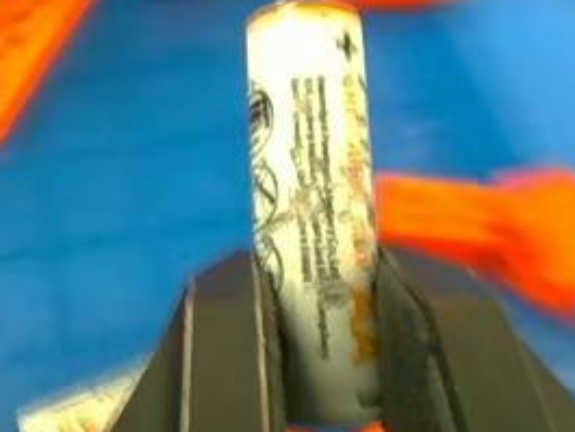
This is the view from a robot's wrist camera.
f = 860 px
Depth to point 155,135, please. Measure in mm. Somewhere near 224 millimeters.
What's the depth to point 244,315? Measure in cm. Depth: 7.7 centimeters.
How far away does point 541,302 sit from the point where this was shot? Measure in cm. Approximately 20.2 centimeters.
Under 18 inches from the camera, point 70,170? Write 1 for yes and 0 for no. 1
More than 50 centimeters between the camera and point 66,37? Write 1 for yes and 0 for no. 0
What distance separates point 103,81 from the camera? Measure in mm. Roughly 231 millimeters.
